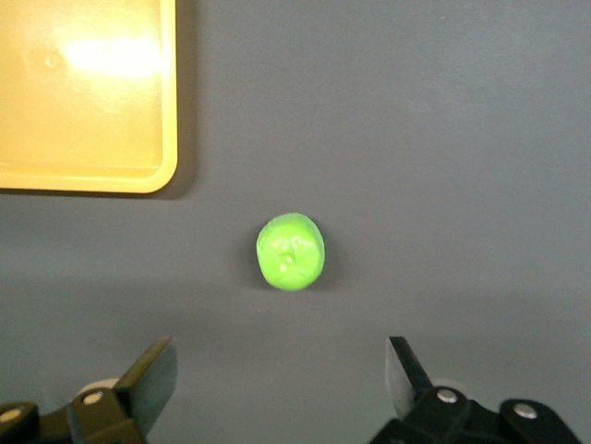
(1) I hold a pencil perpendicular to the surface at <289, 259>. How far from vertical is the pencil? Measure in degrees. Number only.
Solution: 4
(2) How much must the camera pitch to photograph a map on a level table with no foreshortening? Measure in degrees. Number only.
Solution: 9
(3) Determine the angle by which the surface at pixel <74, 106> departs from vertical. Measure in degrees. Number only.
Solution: 90
